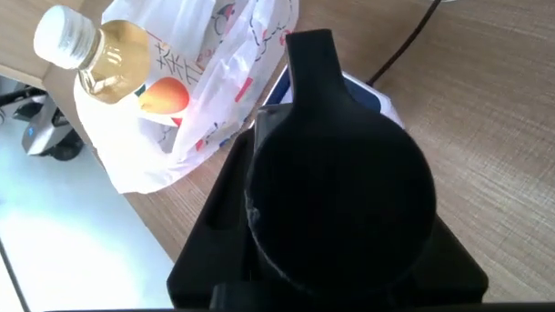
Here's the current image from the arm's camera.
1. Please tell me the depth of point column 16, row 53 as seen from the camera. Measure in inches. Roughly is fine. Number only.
21
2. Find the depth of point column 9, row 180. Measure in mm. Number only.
1959
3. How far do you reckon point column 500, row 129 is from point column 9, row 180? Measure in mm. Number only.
2616
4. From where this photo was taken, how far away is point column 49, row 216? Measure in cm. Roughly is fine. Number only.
166
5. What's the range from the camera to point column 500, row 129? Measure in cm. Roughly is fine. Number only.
22
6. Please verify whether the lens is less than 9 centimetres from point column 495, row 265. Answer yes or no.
No
